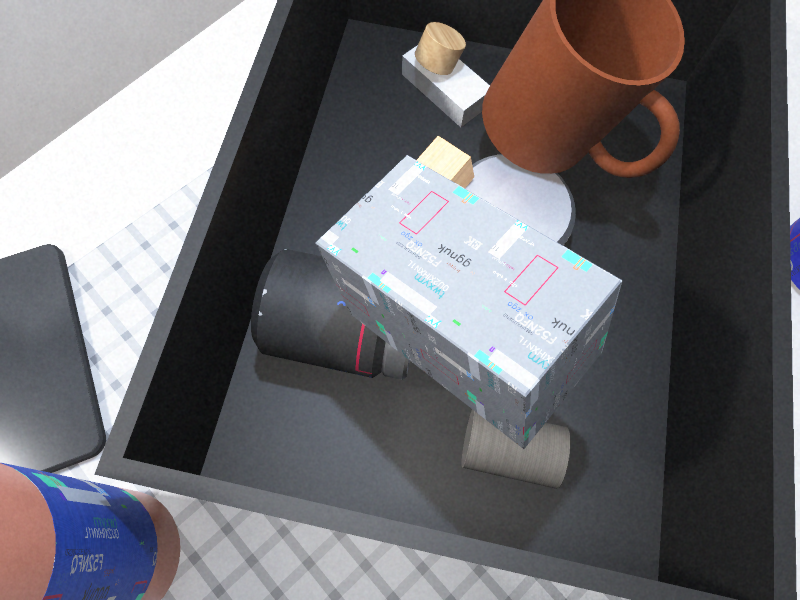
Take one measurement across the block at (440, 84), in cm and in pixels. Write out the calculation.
Actual span ≈ 3.6 cm
Edges: (429, 97), (461, 62)
Apparent span = √((461 - 429)² + (97 - 62)²) = 47 px
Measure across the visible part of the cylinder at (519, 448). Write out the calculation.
Actual span ≈ 6.0 cm
Edges: (465, 436), (568, 459)
Apparent span = √((568 - 465)² + (459 - 436)²) = 106 px
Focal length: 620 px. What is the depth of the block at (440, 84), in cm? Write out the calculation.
Depth = focal length × actual span / apparent span = 620 × 3.6 / 47 = 47.5 cm
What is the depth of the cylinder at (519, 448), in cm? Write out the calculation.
Depth = focal length × actual span / apparent span = 620 × 6.0 / 106 = 35.1 cm
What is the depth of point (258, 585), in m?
0.362
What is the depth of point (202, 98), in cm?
48.8
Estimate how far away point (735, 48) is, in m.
0.415
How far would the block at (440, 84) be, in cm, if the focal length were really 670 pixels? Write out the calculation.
Depth = focal length × actual span / apparent span = 670 × 3.6 / 47 = 51.3 cm
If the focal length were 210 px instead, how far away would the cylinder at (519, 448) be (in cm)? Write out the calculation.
Depth = focal length × actual span / apparent span = 210 × 6.0 / 106 = 11.9 cm
